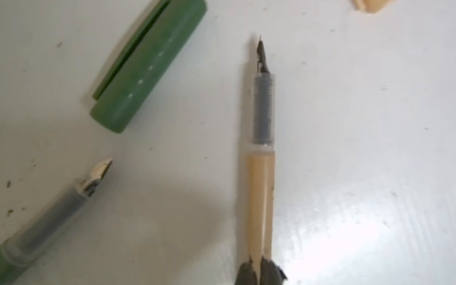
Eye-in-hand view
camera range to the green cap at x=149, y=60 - 4 inches
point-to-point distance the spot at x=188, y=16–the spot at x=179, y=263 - 4 inches
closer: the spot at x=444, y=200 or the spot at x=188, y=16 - the spot at x=188, y=16
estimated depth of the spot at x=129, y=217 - 5 inches
